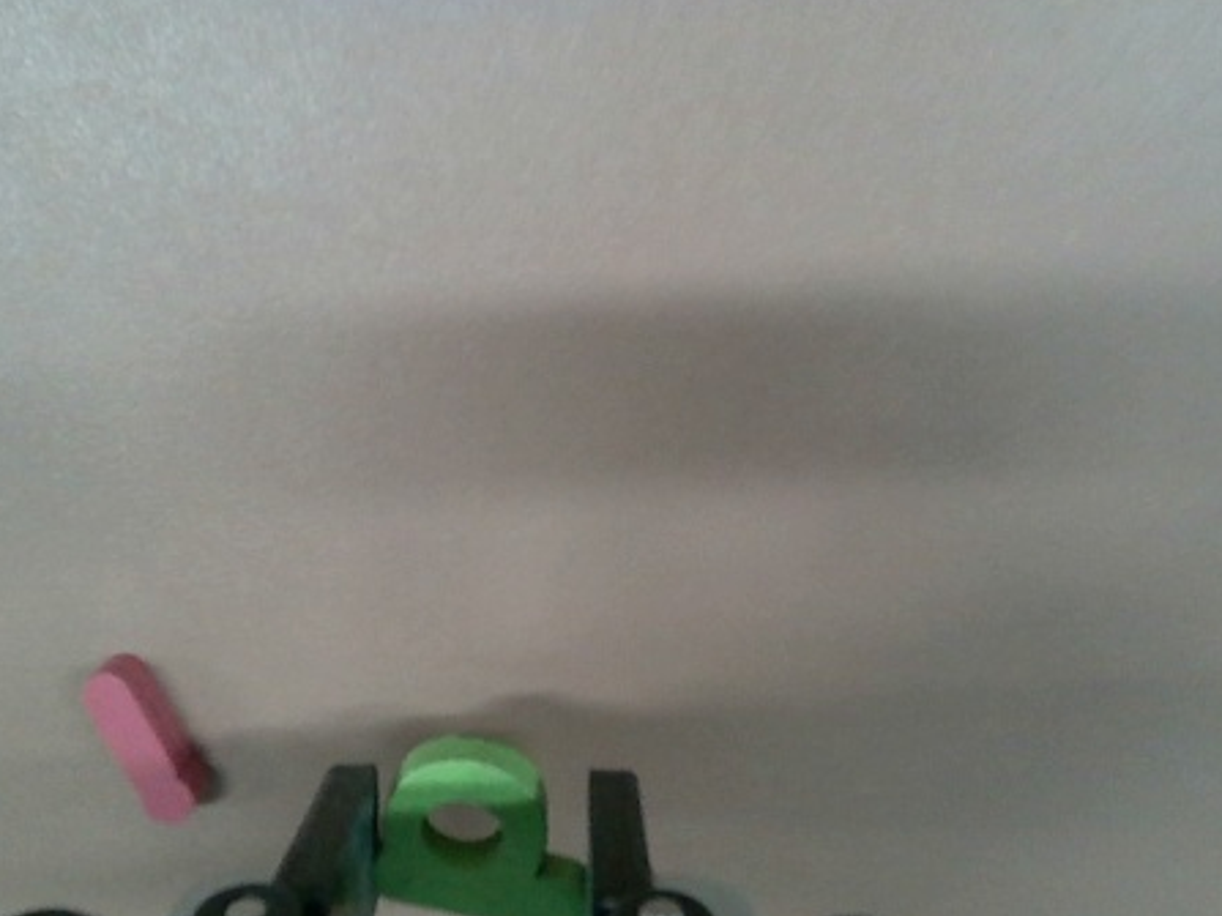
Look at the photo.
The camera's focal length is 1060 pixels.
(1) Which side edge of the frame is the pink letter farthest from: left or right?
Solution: right
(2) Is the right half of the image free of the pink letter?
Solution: yes
